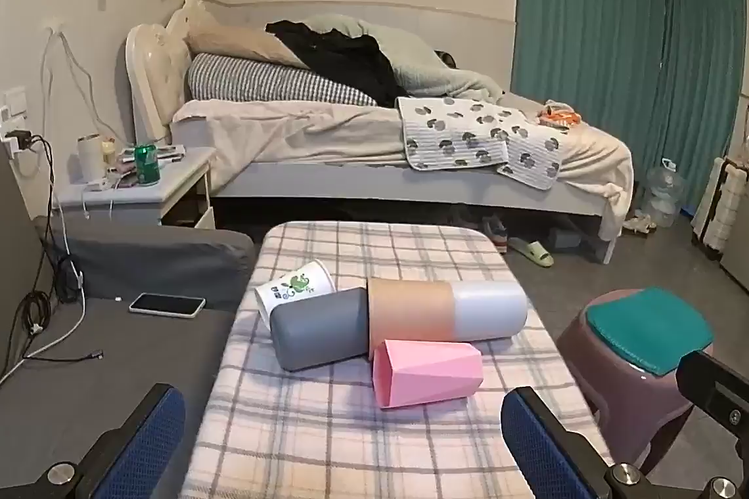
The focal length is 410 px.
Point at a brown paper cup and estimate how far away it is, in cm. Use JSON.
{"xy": [416, 311], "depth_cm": 39.4}
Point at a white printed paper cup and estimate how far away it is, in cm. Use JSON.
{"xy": [311, 281], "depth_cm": 45.4}
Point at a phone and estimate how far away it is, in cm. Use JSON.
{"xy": [158, 304], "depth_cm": 81.4}
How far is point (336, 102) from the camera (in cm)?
148.3
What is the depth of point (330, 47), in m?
1.545
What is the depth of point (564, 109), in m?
1.635
